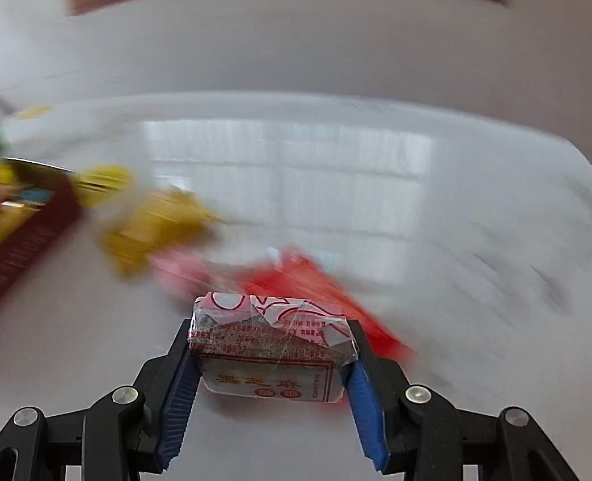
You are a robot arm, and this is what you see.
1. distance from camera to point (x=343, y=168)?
367 millimetres.
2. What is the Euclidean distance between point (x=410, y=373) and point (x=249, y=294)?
113 millimetres.
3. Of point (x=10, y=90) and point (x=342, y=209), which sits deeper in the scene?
Point (x=10, y=90).
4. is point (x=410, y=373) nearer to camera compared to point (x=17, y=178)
Yes.
